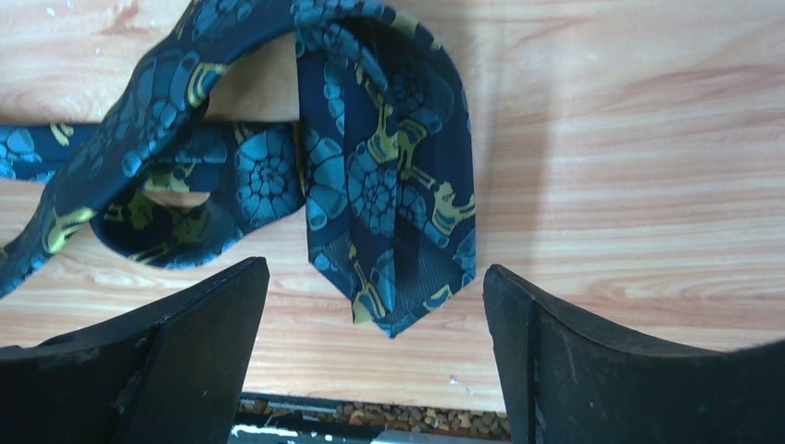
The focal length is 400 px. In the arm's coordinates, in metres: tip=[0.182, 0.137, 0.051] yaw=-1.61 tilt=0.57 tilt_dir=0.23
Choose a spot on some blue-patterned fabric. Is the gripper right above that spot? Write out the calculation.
Blue-patterned fabric: pixel (371, 166)
Where the gripper would land: (378, 255)
Offset right in the picture ≈ -0.003 m
Offset up in the picture ≈ 0.035 m
Picture right, in the arm's axes = (cos(yaw), sin(yaw)) = (cos(-1.61), sin(-1.61)) = (-0.039, -0.999)
Picture up, in the arm's axes = (-sin(yaw), cos(yaw)) = (0.999, -0.039)
Move = offset right × picture right + offset up × picture up = -0.003 × (-0.039, -0.999) + 0.035 × (0.999, -0.039) = (0.035, 0.002) m
Target = tip + move = (0.182, 0.137) + (0.035, 0.002) = (0.217, 0.139) m
Distance to move = √(0.035² + 0.002²) = 0.035 m
Lined up (within 0.02 m)? 0.035 ≥ 0.02, so no
